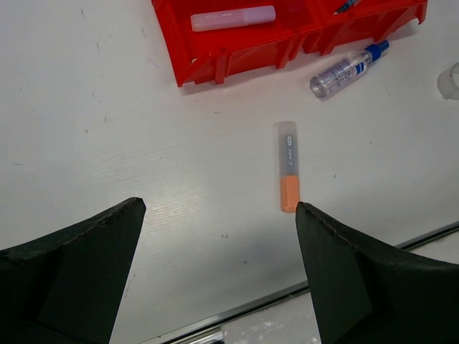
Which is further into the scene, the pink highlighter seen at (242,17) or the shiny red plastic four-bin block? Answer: The pink highlighter
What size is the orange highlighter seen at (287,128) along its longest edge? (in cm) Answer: ~12.0 cm
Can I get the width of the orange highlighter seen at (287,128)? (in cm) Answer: ~2.4 cm
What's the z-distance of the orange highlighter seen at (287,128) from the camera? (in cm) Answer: ~37.5 cm
